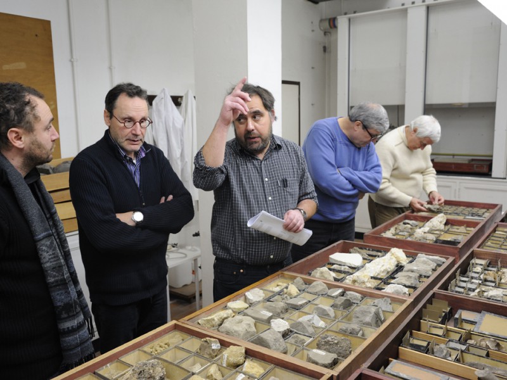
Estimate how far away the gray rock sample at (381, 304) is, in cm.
165.4
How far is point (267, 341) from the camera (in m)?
1.376
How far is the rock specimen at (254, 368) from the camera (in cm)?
125.0
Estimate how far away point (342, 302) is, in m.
1.660
